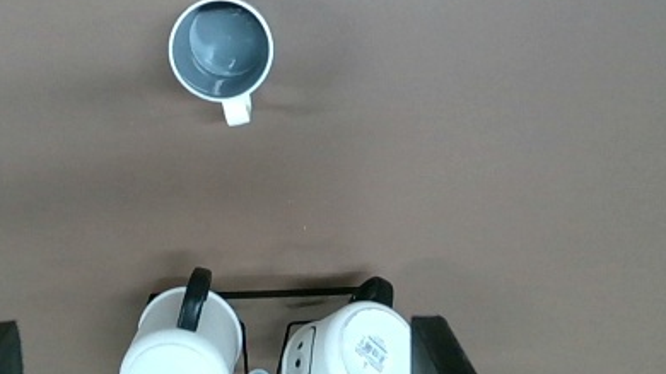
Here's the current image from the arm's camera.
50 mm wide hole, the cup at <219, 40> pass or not No.
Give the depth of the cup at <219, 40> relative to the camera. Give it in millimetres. Around 600 mm.
